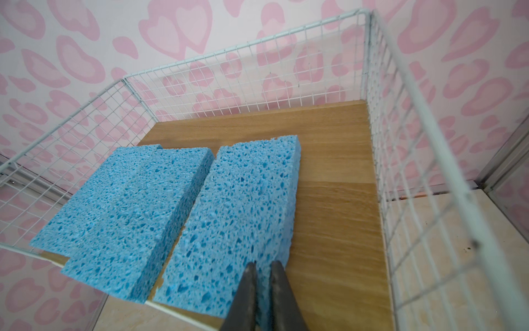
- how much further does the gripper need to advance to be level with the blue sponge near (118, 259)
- That'd be 3 cm.
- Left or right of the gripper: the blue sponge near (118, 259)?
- It's left for the blue sponge near (118, 259).
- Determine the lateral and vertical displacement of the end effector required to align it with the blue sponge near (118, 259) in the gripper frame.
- Shift 10 cm left and 3 cm down.
